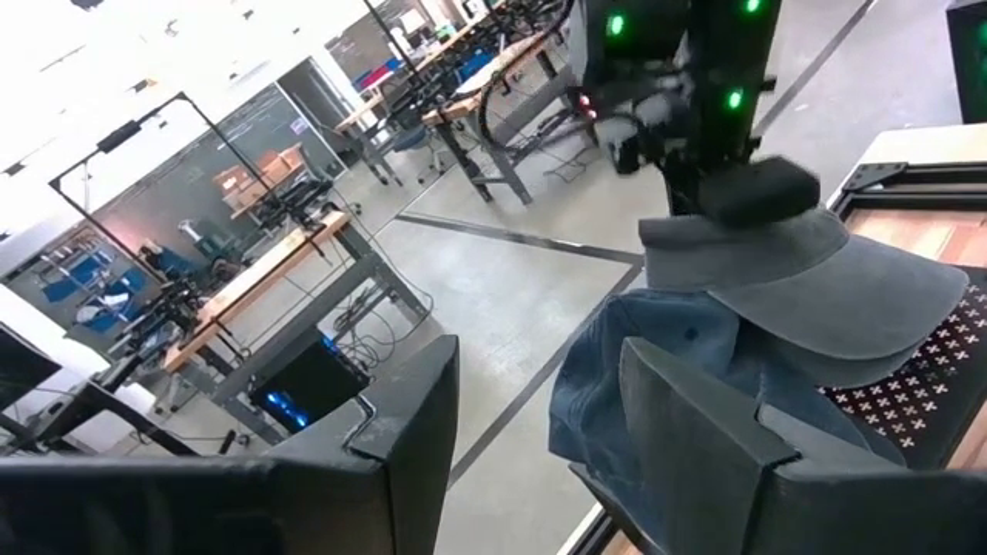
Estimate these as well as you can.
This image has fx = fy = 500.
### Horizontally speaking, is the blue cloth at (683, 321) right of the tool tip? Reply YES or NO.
YES

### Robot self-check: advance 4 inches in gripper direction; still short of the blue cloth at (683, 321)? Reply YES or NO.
YES

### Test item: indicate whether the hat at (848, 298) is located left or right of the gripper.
right

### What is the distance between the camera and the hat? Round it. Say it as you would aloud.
fourteen inches

